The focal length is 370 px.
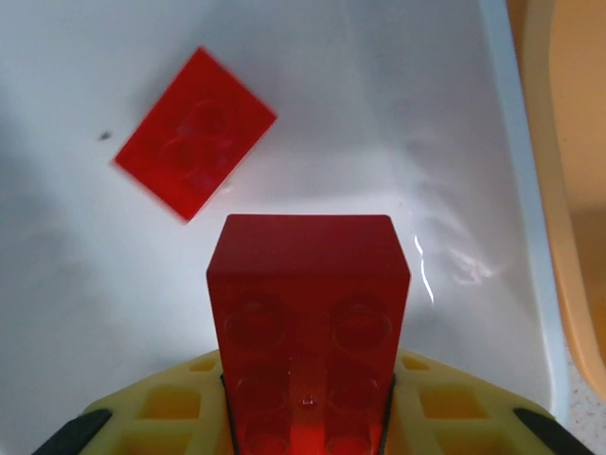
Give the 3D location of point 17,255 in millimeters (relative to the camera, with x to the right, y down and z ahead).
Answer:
(-103, 9, 131)

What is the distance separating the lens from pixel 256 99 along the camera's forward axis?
11.7 centimetres

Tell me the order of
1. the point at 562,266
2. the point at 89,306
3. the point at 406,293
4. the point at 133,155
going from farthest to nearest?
the point at 89,306 → the point at 133,155 → the point at 562,266 → the point at 406,293

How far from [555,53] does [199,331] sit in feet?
0.586

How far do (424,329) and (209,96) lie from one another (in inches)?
5.01

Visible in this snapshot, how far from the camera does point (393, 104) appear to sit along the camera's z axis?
134 mm

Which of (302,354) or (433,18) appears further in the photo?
(433,18)

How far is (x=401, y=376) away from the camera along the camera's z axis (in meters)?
0.073

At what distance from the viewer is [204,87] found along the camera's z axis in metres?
0.115

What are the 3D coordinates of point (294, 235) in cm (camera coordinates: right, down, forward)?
(-0.2, 0.1, 6.6)

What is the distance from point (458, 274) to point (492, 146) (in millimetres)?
60

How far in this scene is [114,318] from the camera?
160mm

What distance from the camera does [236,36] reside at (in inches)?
5.15

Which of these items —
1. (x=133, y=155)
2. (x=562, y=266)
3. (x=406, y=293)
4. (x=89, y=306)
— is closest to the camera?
(x=406, y=293)

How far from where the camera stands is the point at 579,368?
0.101 meters

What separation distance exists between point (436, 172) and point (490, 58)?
1.95 inches

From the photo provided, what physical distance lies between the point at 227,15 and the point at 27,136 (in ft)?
0.286

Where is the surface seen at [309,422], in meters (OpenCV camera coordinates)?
(0.001, 0.037, 0.072)

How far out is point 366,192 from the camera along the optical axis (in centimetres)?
14.8

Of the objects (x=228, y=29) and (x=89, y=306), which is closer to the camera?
(x=228, y=29)

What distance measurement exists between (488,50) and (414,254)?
89 mm

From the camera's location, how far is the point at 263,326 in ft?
0.202

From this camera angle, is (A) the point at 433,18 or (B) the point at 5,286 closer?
(A) the point at 433,18
